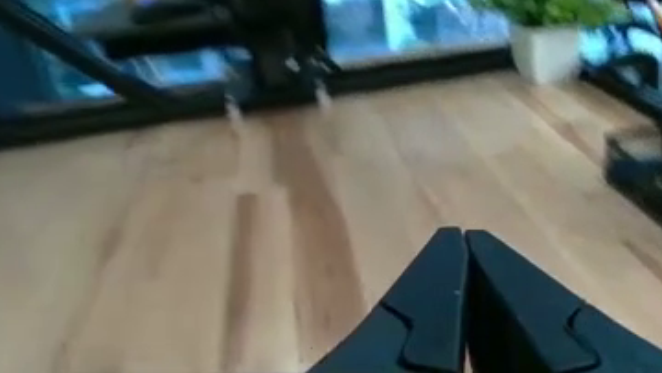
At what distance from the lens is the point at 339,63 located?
790mm

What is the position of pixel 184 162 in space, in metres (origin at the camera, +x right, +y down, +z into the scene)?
(-0.145, -0.025, 0.626)

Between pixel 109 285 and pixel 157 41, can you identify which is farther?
pixel 157 41

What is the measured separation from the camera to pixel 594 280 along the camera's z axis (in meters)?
0.359

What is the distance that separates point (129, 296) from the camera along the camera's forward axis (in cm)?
42.6

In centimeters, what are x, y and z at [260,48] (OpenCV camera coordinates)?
(-8.3, -16.6, 72.4)

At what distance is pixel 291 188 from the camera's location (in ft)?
1.772

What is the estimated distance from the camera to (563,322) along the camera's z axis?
6.7 cm

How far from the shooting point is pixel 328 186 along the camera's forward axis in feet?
1.750

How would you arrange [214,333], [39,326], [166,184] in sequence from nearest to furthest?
[214,333], [39,326], [166,184]

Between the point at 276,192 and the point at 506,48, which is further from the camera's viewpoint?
the point at 506,48

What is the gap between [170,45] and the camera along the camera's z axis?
40.46 inches

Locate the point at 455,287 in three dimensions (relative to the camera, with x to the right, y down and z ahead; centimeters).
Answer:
(1.7, 1.3, 7.9)

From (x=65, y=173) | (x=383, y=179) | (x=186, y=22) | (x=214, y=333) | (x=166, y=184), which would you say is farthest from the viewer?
(x=186, y=22)

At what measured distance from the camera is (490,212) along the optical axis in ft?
1.479

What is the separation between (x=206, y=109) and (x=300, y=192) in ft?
0.867

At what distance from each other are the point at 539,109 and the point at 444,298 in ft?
1.958

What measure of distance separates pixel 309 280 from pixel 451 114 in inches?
12.16

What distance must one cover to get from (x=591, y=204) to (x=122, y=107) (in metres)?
0.561

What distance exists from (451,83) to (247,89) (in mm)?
255

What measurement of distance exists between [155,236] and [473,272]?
44.2 centimetres

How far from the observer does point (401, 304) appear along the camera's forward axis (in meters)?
0.075
